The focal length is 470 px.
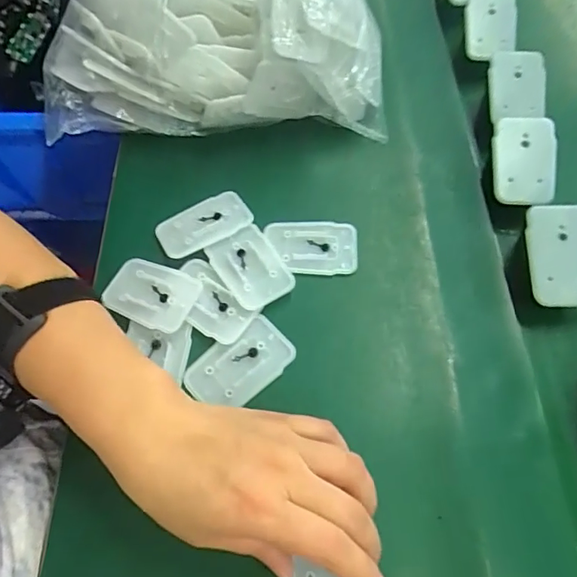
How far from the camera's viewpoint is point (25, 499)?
0.276m

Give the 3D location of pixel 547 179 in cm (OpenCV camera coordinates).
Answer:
(18.5, -7.8, 33.6)

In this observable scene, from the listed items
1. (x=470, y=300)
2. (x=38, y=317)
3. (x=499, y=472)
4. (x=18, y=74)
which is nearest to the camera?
(x=38, y=317)

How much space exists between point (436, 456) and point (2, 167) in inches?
18.02

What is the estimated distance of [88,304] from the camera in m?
0.272

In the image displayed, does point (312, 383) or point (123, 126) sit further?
point (123, 126)

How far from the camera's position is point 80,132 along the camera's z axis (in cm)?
37.6

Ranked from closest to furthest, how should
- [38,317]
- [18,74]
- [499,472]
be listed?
1. [38,317]
2. [499,472]
3. [18,74]

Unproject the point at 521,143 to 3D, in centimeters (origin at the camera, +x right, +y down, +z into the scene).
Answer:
(16.8, -10.5, 34.0)

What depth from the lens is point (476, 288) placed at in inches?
12.79

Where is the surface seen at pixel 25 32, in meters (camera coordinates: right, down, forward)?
(-0.297, -0.290, 0.533)

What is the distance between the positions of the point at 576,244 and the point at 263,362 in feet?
0.716

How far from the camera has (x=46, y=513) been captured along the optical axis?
0.920ft

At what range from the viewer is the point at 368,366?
0.305 m

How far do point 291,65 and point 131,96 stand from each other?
0.419 feet

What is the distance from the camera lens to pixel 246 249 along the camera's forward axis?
1.126 ft

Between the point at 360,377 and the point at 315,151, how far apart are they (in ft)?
0.653

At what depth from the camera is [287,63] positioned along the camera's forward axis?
33.5 cm

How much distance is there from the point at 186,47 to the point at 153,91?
51 millimetres

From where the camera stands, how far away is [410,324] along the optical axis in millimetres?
317

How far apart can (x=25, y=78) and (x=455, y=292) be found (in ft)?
1.638

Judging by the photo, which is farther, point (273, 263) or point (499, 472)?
point (273, 263)

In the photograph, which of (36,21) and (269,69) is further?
(36,21)
